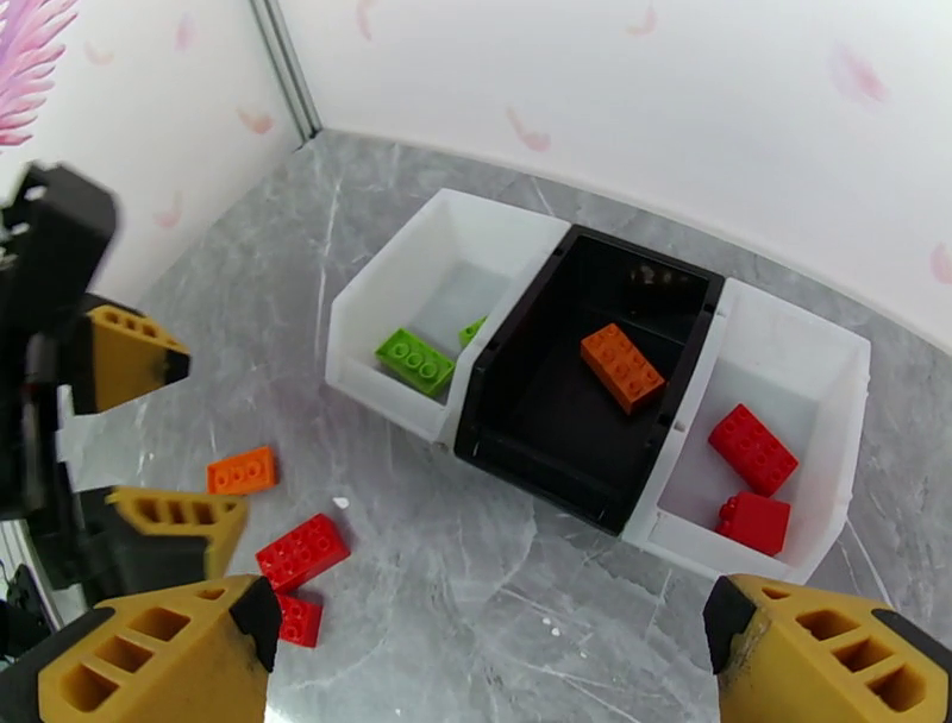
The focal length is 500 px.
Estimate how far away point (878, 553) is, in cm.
25.4
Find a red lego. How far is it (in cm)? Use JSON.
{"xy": [745, 442], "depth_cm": 30.1}
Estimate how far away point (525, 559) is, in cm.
30.7
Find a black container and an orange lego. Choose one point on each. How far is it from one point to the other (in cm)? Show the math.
Black container: pixel (540, 425), depth ~ 35.7 cm
Orange lego: pixel (609, 352), depth ~ 35.6 cm
Offset across the image ~ 7.3 cm
Depth offset = 35.7 - 35.6 = 0.1 cm
Total distance = sqrt(offset across the image**2 + depth offset**2) = sqrt(7.3**2 + 0.1**2) = 7.3 cm
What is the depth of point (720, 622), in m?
0.08
